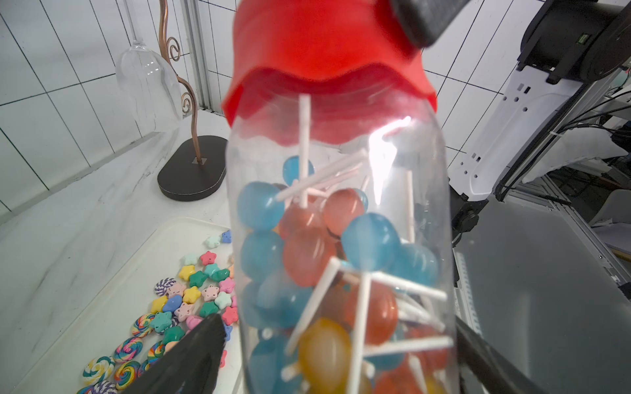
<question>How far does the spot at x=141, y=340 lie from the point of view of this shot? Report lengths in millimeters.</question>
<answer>In camera coordinates, the spot at x=141, y=340 has a depth of 278 millimeters.</answer>
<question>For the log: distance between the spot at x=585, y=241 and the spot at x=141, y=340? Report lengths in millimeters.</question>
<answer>The distance from the spot at x=585, y=241 to the spot at x=141, y=340 is 1046 millimeters.</answer>
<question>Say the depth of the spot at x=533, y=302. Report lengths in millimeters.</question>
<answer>The spot at x=533, y=302 has a depth from the camera of 453 millimeters.</answer>
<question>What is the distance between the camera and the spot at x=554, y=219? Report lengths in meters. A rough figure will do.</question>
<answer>The spot at x=554, y=219 appears at a camera distance of 0.69 meters.</answer>
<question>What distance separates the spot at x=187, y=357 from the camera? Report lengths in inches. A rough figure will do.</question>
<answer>The spot at x=187, y=357 sits 3 inches from the camera.</answer>
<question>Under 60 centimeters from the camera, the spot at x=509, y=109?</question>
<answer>Yes.</answer>
